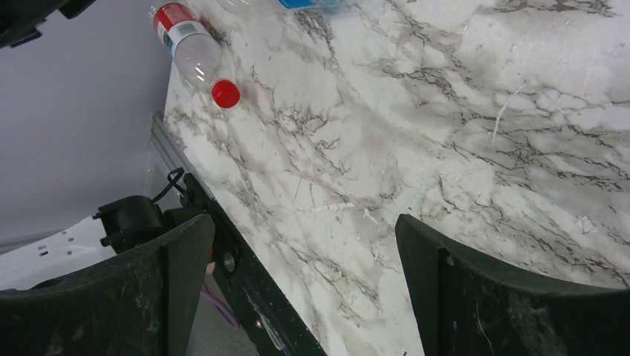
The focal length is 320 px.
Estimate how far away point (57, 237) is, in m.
0.393
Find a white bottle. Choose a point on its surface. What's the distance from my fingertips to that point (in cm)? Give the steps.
Where the fingertips would meet: at (302, 220), depth ≈ 14.9 cm
White bottle: at (193, 47), depth ≈ 41.3 cm
Forward = object depth - fingertip depth = 41.3 - 14.9 = 26.4 cm
Right of the fingertips ≈ -15.3 cm
Down from the fingertips ≈ -18.9 cm
Total distance = sqrt(forward^2 + right^2 + down^2) = sqrt(26.4^2 + (-15.3)^2 + (-18.9)^2) = 35.9 cm
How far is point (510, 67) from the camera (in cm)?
20.7
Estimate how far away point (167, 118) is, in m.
0.624
